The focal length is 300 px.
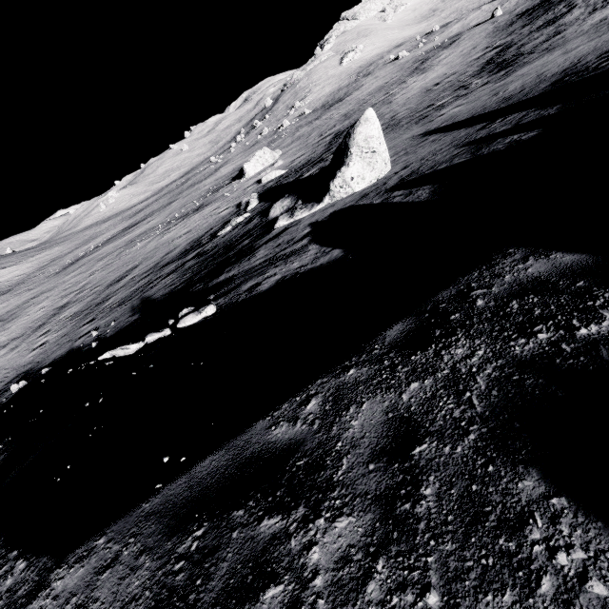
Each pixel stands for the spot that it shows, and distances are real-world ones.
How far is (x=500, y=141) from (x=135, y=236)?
4660 cm

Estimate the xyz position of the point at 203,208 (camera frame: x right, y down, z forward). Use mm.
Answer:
(-12668, -11954, 38062)

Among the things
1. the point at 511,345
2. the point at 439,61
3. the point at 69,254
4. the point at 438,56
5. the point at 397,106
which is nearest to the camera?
the point at 511,345

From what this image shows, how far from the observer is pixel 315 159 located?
3023 cm

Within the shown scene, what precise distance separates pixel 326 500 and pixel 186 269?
19488 mm

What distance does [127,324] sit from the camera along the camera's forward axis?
15.9 m

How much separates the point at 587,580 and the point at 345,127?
4321 centimetres

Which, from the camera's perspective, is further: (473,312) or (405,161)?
(405,161)

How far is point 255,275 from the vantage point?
10773 mm

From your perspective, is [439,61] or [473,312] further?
[439,61]

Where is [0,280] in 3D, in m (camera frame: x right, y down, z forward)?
(-61.15, -4.88, 61.25)

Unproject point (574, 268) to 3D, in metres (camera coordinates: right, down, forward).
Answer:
(3.18, -0.42, 3.59)

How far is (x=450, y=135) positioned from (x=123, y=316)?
64.5ft

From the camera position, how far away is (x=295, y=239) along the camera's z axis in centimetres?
1283

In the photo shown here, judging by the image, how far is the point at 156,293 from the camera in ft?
59.9

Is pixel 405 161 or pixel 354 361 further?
pixel 405 161

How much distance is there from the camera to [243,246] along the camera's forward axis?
54.8 ft

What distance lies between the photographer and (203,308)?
29.9 feet

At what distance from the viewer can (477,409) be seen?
8.04 feet

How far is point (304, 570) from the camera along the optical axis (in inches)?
75.2

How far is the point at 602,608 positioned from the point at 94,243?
241 feet

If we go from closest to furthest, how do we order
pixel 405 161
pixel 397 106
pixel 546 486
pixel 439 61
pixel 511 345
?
pixel 546 486 < pixel 511 345 < pixel 405 161 < pixel 397 106 < pixel 439 61

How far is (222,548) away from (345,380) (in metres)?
1.80
